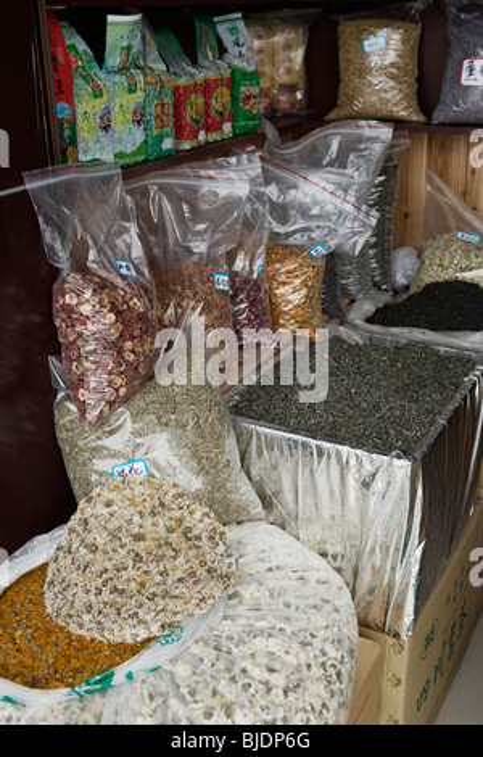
At its longest, the snack package with green print at (126, 87) measures roughly 0.3 meters.
